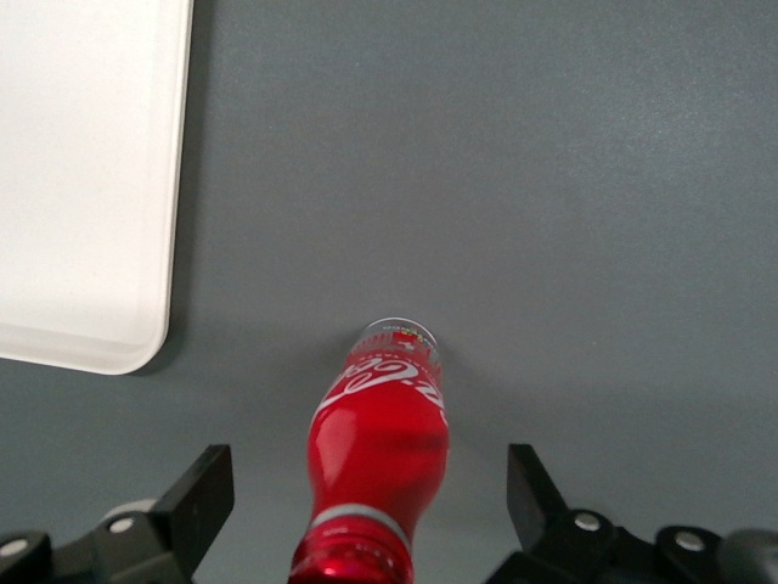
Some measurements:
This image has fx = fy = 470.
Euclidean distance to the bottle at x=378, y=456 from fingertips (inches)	0.6
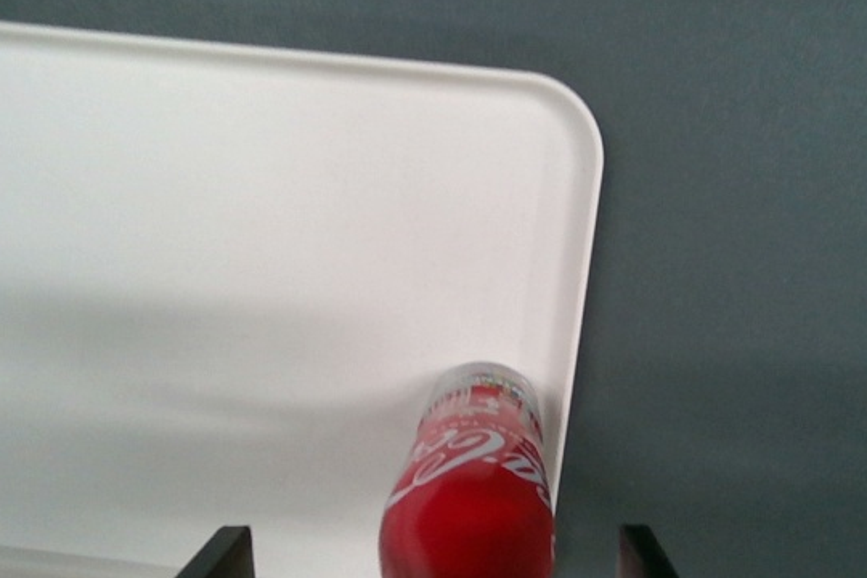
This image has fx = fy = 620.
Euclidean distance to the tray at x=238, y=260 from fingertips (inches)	7.0
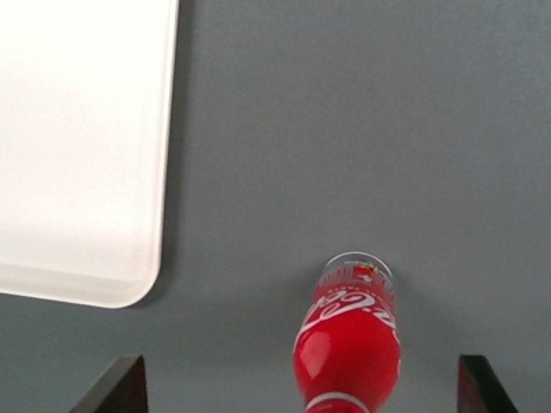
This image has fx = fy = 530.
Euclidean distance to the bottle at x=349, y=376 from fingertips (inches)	2.8
